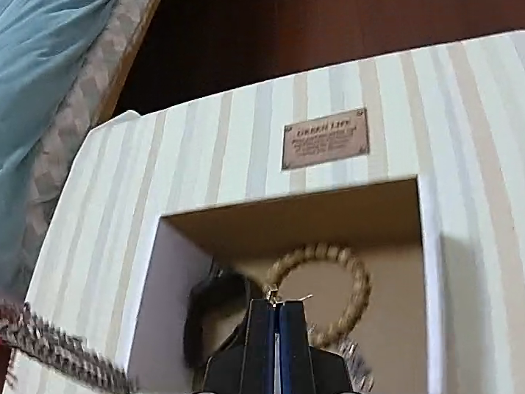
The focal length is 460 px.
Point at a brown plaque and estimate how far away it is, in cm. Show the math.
Location: (329, 137)
Edge pixels: (283, 147), (368, 130)
Span in pixels = √((368 − 283)² + (147 − 130)²) = 87 px
Physical span ≈ 7.4 cm
Distance = focal length × physical span ÷ span in pixels = 460 × 7.4 ÷ 87 = 39.1 cm
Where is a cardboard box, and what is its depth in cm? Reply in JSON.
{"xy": [387, 223], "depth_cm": 28.0}
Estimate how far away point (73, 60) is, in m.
0.62
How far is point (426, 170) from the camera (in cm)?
31.8
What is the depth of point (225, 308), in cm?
32.5
